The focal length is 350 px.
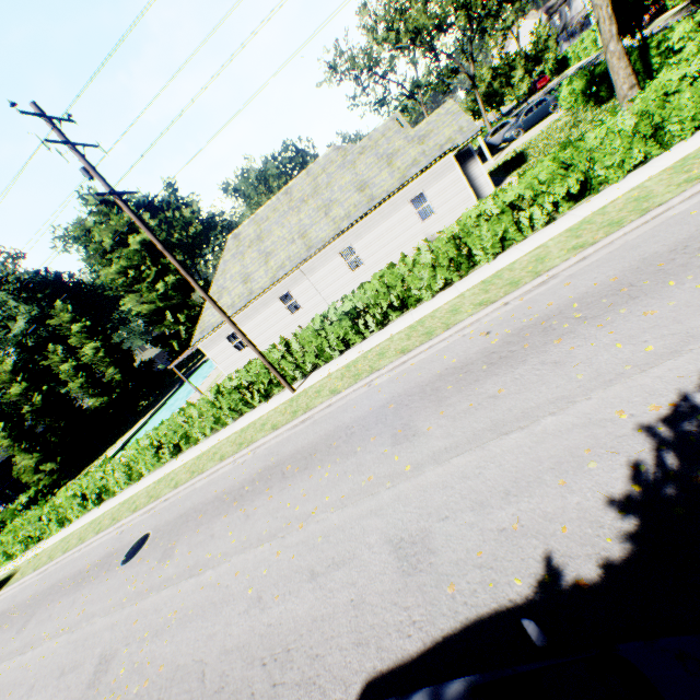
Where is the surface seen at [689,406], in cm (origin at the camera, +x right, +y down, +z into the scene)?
(431, 72, 445)

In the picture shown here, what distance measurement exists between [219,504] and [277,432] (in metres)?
2.72

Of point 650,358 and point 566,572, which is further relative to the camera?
point 650,358

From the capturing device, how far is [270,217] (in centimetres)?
2458

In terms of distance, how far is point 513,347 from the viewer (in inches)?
301

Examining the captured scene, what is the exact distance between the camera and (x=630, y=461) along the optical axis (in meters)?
4.37

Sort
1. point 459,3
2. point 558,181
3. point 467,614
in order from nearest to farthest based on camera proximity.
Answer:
point 467,614 → point 558,181 → point 459,3

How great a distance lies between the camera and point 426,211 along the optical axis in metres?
20.4

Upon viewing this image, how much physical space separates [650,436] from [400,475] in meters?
3.85

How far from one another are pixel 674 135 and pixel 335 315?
11.6 metres

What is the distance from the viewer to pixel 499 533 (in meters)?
4.68

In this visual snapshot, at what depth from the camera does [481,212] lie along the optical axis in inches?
447

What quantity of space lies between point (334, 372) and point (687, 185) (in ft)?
35.4

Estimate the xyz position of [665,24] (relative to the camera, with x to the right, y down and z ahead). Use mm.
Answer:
(25807, -26612, 28625)

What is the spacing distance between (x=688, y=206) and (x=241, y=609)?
12.5 m

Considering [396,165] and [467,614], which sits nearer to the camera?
[467,614]

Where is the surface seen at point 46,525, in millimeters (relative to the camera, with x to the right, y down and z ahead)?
(-17899, 10353, 20641)

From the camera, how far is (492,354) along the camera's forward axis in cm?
790

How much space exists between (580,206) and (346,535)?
11.7 meters

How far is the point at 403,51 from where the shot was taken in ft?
111

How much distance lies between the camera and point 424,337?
10.5m

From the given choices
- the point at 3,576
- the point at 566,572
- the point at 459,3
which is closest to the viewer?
the point at 566,572

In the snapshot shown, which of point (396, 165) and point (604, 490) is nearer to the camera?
point (604, 490)
